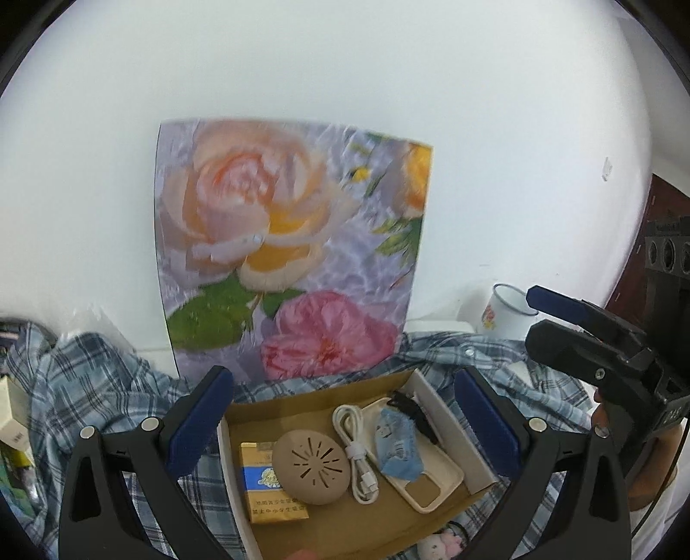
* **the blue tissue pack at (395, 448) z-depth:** 0.217 m.
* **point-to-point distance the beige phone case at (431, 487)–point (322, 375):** 0.195 m.
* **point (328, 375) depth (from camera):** 0.330 m.
